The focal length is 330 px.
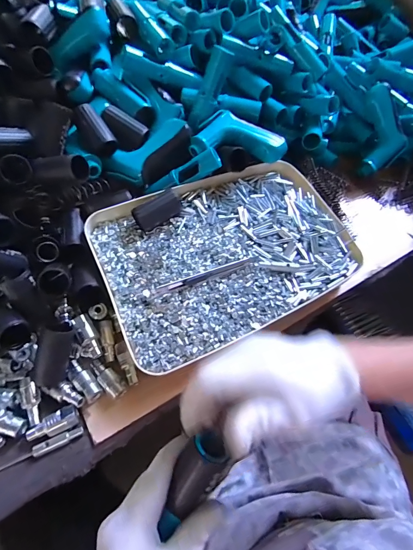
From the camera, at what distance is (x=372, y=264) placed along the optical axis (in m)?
0.496

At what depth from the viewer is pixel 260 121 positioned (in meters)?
0.514

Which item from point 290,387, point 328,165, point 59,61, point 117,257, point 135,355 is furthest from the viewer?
point 328,165

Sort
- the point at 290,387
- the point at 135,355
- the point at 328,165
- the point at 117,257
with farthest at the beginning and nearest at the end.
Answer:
the point at 328,165 → the point at 117,257 → the point at 135,355 → the point at 290,387

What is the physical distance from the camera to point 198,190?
466mm

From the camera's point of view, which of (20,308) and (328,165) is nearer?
(20,308)

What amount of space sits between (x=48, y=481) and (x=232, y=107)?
530 mm

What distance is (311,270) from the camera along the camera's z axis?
1.386ft

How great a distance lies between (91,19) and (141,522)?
583 millimetres

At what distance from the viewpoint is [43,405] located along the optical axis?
36.3 cm

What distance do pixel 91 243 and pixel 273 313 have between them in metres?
0.240

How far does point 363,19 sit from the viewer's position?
84.0cm

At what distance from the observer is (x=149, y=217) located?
16.48 inches

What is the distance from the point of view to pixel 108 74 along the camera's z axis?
460mm

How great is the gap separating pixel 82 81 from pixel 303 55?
0.346 m

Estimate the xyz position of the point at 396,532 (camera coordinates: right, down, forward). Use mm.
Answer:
(155, 211, 267)

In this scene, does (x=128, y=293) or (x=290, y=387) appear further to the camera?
(x=128, y=293)

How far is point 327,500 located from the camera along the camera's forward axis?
1.331ft

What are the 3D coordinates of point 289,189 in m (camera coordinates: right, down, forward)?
(0.126, -0.131, 0.499)

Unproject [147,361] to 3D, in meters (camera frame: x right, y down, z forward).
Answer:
(-0.063, 0.092, 0.346)

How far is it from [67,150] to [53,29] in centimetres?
17.9

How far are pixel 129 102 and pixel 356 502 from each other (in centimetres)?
61.4

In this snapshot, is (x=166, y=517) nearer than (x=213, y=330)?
Yes
